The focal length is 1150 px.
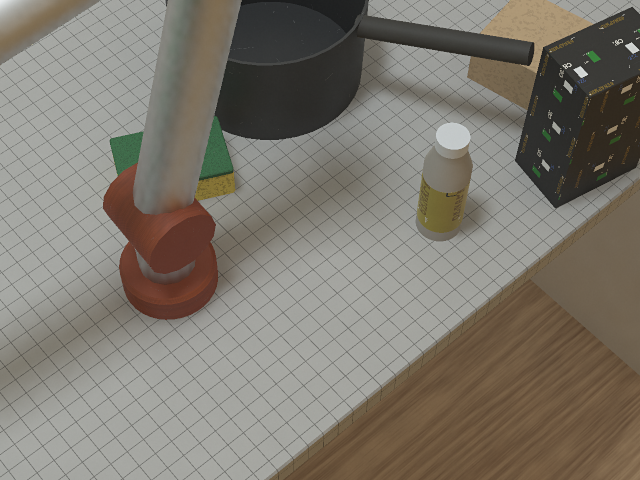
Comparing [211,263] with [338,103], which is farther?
[338,103]

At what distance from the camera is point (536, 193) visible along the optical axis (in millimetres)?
1134

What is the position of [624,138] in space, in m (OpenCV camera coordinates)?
(0.287, -0.096, 1.085)

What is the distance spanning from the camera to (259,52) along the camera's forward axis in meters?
1.228

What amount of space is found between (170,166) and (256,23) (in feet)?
1.268

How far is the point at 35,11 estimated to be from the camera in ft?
2.328

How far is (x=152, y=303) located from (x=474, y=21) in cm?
49.5

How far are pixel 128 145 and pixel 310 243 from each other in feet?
0.658

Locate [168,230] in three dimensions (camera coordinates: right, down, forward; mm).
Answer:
(-124, -8, 941)

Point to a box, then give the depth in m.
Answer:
[584, 110], 1.002 m

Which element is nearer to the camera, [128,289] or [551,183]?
[128,289]

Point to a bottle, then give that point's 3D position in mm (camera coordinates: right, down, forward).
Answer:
[445,184], at (112, -49, 1026)

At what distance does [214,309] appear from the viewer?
1.058 m

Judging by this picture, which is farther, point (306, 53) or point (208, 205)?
point (306, 53)

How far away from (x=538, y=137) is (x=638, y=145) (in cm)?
10.3

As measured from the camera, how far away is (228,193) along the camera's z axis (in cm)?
112.7

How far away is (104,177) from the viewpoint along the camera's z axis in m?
1.140

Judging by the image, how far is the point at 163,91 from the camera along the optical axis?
866mm

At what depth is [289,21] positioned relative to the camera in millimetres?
1253
